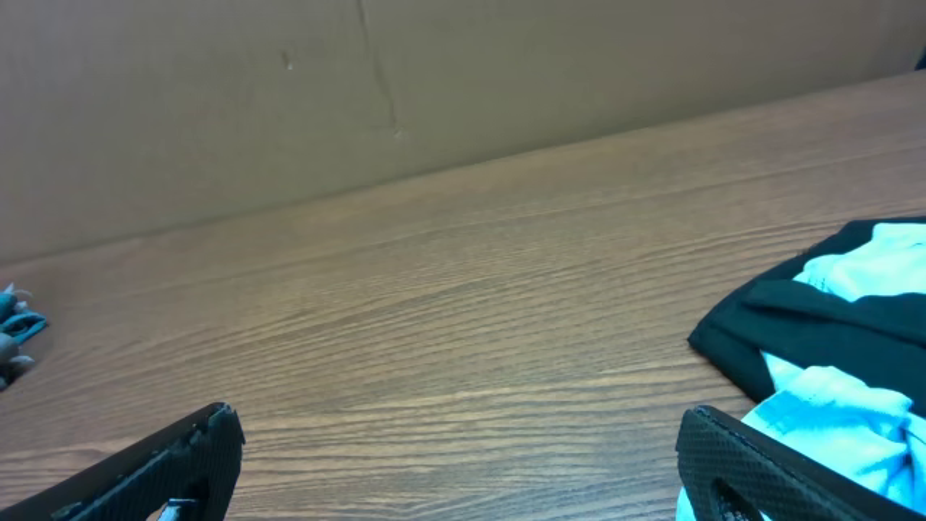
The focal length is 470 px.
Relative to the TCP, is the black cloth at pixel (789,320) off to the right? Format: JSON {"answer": true}
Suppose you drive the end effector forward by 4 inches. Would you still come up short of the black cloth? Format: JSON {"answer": true}
